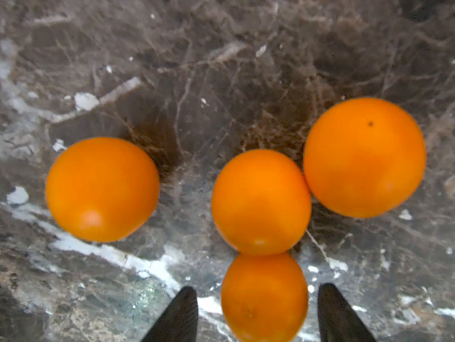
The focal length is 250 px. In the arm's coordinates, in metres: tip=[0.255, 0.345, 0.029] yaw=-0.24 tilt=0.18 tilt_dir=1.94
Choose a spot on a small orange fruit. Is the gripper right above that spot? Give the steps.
Small orange fruit: at (102, 186)
Where the gripper would land: (259, 299)
Offset right in the picture ≈ -0.047 m
Offset up in the picture ≈ 0.047 m
Picture right, in the arm's axes = (cos(yaw), sin(yaw)) = (cos(-0.24), sin(-0.24)) = (0.971, -0.238)
Picture up, in the arm's axes = (-sin(yaw), cos(yaw)) = (0.238, 0.971)
Move = offset right · picture right + offset up · picture up = -0.047 · (0.971, -0.238) + 0.047 · (0.238, 0.971) = (-0.034, 0.057) m
New position = tip + move = (0.255, 0.345) + (-0.034, 0.057) = (0.221, 0.402) m
Length of the move = √((-0.034)² + 0.057²) = 0.066 m
Lined up (within 0.02 m)? 0.066 ≥ 0.02, so no
